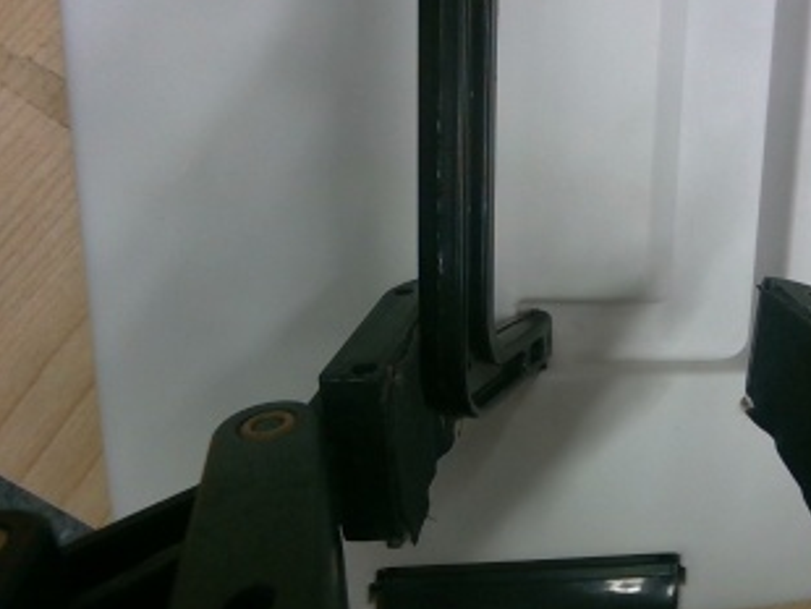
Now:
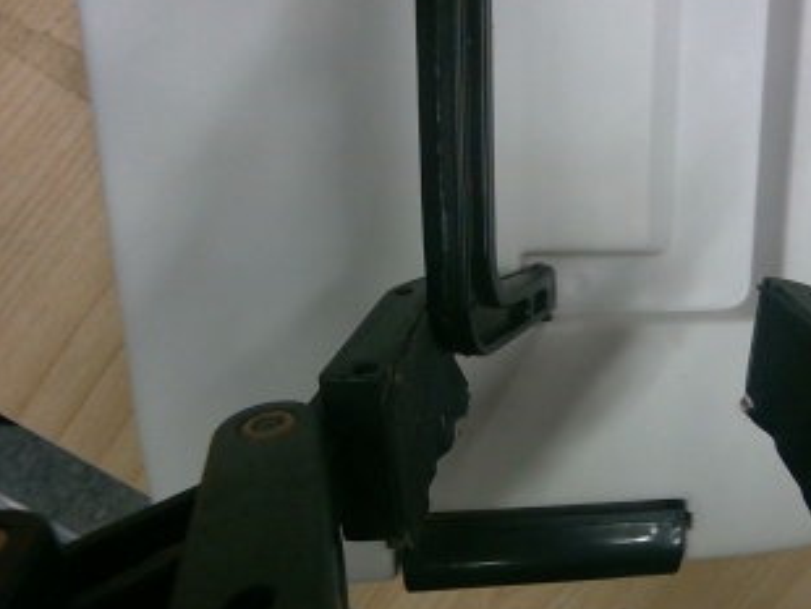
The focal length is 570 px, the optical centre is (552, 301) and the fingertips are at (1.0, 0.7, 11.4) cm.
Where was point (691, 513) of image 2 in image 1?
[685, 567]
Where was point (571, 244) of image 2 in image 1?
[568, 290]
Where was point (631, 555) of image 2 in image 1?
[621, 606]
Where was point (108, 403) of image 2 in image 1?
[76, 443]
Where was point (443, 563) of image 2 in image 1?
out of view
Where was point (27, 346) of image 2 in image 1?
out of view
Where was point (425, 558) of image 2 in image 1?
[397, 603]
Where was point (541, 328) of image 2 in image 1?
[536, 377]
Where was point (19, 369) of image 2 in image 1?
out of view
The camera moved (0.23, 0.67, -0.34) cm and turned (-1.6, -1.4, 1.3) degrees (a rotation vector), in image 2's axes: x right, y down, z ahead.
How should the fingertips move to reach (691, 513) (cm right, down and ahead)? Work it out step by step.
Same point in image 1: (685, 567)
Lens distortion: small
Without the rotation = (685, 567) rotated by (1.6, 1.4, -1.3) degrees = (704, 546)
Shift in y = 546 - 513 = 33 px
Pixels from centre = 546 - 301 = 245 px
Depth = (focal length × move down - pixels from centre × move ahead) / shift = (570 × 0.67 - 245 × (-0.34)) / 33 = (381.9 - (-83.3)) / 33 = 465.2 / 33 = 14.1 cm
Right of the camera = (x - centre x) × depth / focal length = (691 - 552) × 14.1 / 570 = 3.4 cm
Down from the camera = (y - centre y) × depth / focal length = (513 - 301) × 14.1 / 570 = 5.2 cm
From the fingertips = (right, down, depth) - fingertips = (3.4, 5.2, 14.1) - (1.0, 0.7, 11.4) = (2.4, 4.5, 2.7) cm
Between the fingers? no
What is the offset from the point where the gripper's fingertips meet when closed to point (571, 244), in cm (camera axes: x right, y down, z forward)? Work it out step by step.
Same point in image 1: (568, 290)
Lens distortion: small
Without the rotation = (568, 290) rotated by (1.6, 1.4, -1.3) degrees = (582, 274)
Shift in y = 274 - 244 = 30 px
Pixels from centre = 274 - 301 = -27 px
Depth = (focal length × move down - pixels from centre × move ahead) / shift = (570 × 0.67 - (-27) × (-0.34)) / 30 = (381.9 - 9.18) / 30 = 372.72 / 30 = 12.4 cm
Right of the camera = (x - centre x) × depth / focal length = (571 - 552) × 12.4 / 570 = 0.4 cm
Down from the camera = (y - centre y) × depth / focal length = (244 - 301) × 12.4 / 570 = -1.2 cm
From the fingertips = (right, down, depth) - fingertips = (0.4, -1.2, 12.4) - (1.0, 0.7, 11.4) = (-0.6, -1.9, 1.0) cm
Between the fingers? no
